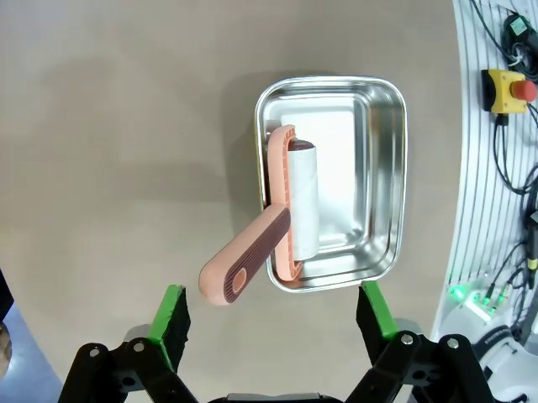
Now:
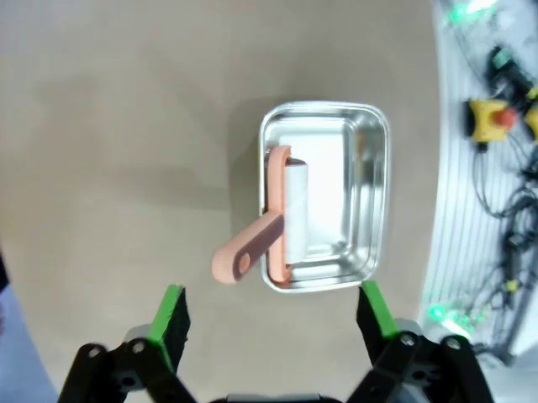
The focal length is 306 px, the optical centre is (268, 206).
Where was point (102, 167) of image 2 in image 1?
[86, 163]
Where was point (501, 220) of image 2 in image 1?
[522, 196]
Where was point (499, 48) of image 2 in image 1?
[518, 13]
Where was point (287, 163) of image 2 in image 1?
[290, 147]
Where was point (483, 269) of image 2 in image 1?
[504, 247]
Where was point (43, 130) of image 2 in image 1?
[23, 129]
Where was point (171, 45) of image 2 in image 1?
[151, 22]
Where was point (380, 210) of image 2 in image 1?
[399, 197]
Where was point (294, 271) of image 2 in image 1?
[305, 266]
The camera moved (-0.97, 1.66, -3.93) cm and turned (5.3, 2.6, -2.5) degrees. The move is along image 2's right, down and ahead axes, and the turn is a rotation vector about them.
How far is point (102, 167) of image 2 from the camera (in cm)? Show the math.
In image 1: (86, 163)
Lens distortion: too large to triangulate
Depth by eye ≈ 30.2 cm
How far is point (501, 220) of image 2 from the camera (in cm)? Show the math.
In image 1: (522, 196)
Lens distortion: too large to triangulate
Depth by eye ≈ 58.4 cm
